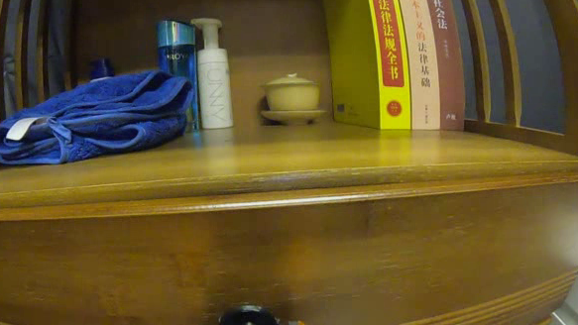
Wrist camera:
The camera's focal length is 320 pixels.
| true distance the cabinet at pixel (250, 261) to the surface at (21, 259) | 5 in |
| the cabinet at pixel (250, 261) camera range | 5 in |
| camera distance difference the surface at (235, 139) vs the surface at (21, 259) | 6 in |
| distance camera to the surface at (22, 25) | 10 in |
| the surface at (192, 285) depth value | 5 in |
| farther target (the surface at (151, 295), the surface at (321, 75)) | the surface at (321, 75) |
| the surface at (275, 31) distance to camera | 18 in |
